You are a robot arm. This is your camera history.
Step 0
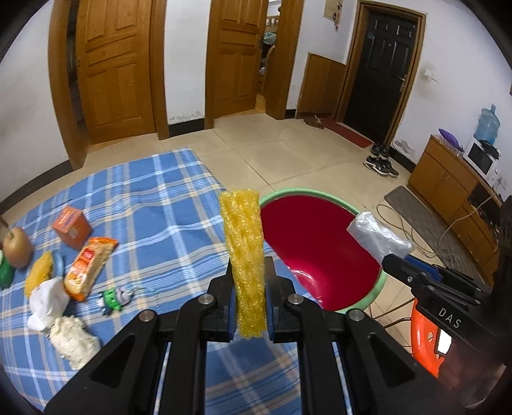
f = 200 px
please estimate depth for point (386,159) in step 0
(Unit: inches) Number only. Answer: 62.6
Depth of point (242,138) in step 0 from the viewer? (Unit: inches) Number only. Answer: 66.1
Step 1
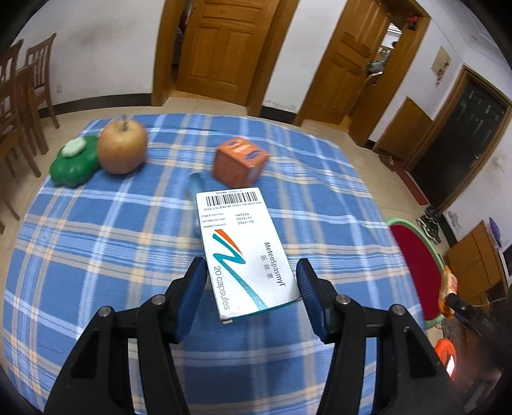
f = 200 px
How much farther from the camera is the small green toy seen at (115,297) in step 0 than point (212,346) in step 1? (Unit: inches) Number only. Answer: 1.3
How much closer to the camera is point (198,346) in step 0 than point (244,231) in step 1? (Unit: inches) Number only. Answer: 2.8
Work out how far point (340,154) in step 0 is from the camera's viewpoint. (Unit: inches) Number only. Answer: 67.1
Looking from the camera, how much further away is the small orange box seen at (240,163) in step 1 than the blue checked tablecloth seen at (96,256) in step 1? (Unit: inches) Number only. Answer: 2.7
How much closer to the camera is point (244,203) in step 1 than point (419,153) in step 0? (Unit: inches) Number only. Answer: 56.3
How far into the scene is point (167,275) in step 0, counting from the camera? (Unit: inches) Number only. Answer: 8.1
